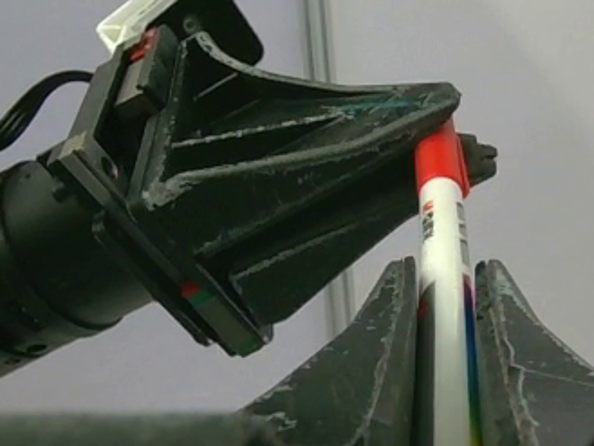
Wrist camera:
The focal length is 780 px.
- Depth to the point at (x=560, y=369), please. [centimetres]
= 8.8
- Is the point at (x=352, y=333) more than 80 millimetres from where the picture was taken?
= yep
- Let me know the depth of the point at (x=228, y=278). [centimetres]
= 21.6
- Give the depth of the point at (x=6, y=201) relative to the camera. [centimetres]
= 24.7
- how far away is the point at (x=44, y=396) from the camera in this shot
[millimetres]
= 848
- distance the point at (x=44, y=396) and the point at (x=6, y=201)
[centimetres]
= 64.6
